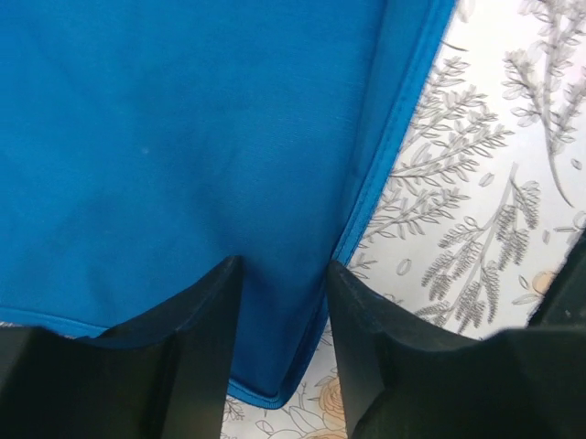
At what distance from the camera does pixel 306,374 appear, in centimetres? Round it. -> I'd estimate 17 centimetres.
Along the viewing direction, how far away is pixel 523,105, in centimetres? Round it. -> I'd say 13 centimetres.
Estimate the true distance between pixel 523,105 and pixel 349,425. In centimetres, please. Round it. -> I get 13 centimetres.
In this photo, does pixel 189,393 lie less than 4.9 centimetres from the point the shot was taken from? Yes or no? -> No.
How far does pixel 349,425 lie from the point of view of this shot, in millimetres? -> 92 millimetres or so.
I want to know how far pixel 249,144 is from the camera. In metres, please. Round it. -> That's 0.14 metres.
